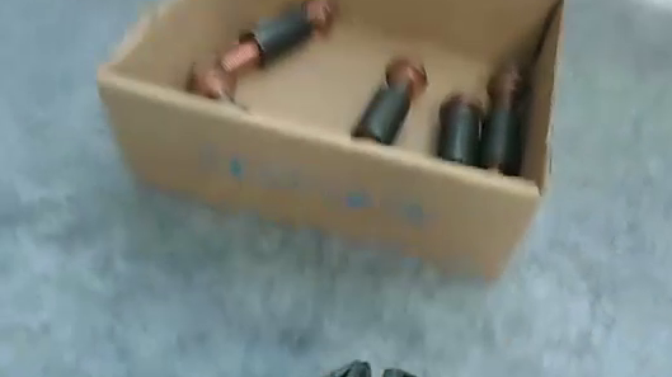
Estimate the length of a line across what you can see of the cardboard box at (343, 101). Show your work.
True size ~ 15.8 cm
Opposite edges: (100, 67), (548, 130)
Size in the image = sqrt((548 - 100)**2 + (130 - 67)**2) = 452 px
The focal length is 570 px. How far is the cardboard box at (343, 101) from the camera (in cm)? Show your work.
Depth = focal length * true size / size in the image = 570 * 15.8 / 452 = 19.9 cm
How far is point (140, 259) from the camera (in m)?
0.206
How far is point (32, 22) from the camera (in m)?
0.271
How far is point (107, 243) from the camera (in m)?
0.208
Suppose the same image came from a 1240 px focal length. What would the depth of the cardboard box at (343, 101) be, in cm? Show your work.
Depth = focal length * true size / size in the image = 1240 * 15.8 / 452 = 43.3 cm
